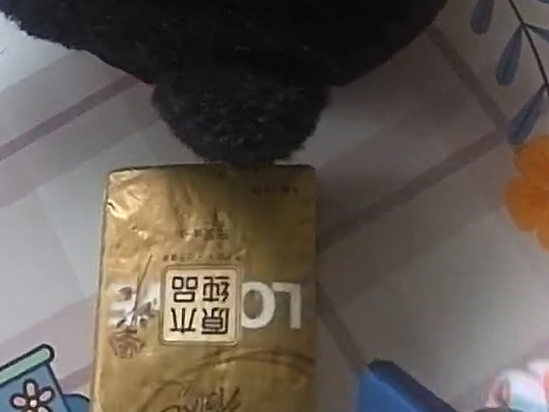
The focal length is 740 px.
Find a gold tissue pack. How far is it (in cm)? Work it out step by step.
Position in the image: (209, 251)
Edge pixels: (98, 312), (314, 316)
Apparent span = √((314 - 98)² + (316 - 312)²) = 216 px
True span ≈ 4.7 cm
Distance = focal length × true span / apparent span = 740 × 4.7 / 216 = 16.1 cm
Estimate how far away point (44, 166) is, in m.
0.217
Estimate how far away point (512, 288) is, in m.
0.179
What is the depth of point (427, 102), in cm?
19.9
